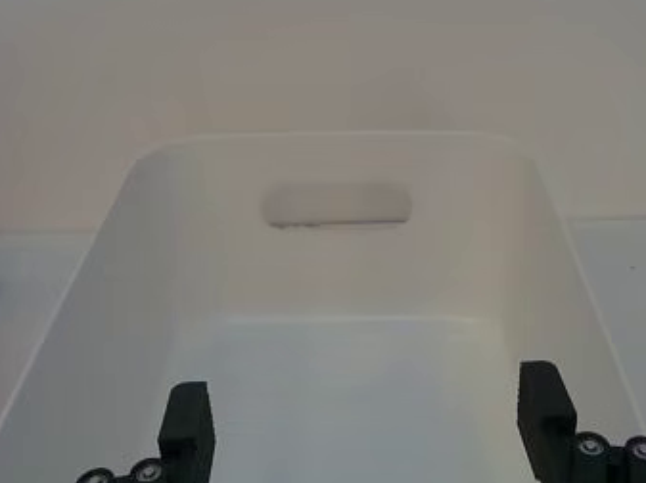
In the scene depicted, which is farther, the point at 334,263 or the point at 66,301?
the point at 334,263

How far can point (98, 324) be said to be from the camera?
0.32 meters

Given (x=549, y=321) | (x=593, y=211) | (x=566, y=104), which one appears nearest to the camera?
(x=549, y=321)

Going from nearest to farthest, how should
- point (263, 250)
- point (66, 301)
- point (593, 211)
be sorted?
point (66, 301), point (263, 250), point (593, 211)

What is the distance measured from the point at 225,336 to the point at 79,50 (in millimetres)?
189

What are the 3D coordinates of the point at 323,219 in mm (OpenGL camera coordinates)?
(0, 12, -409)

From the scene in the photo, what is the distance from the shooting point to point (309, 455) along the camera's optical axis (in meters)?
0.37

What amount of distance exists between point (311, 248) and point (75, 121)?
0.583 ft

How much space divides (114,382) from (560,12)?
30.4 centimetres

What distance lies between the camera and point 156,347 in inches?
15.57

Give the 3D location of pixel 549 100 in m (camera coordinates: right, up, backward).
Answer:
(0.137, 0.086, -0.448)

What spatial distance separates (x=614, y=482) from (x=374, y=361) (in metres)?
0.27

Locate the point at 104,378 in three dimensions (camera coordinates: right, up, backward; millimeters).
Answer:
(-92, -57, -330)

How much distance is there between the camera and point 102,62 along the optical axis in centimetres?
44.8

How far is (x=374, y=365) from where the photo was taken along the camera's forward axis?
16.13 inches

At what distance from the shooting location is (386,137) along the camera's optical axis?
380mm

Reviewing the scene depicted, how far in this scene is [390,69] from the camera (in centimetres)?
44.1

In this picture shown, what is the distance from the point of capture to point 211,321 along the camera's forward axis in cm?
43.7

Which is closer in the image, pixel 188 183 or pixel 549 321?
pixel 549 321

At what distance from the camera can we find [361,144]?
38.3 cm

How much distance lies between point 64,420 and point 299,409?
0.435 ft

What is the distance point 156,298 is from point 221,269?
1.77 inches

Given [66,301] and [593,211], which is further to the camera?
[593,211]
